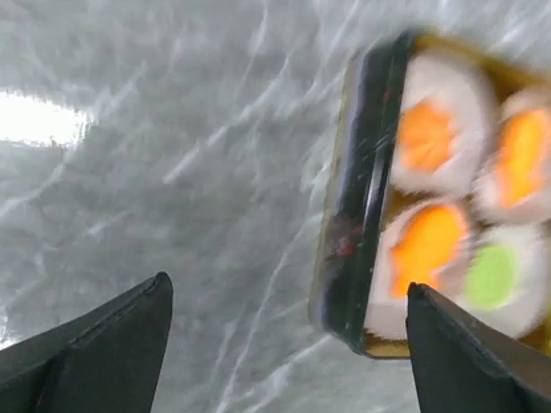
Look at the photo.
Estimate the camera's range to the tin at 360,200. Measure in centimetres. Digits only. 26.7
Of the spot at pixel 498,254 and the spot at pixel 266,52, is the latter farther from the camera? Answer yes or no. No.
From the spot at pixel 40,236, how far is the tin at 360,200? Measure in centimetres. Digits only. 15.5
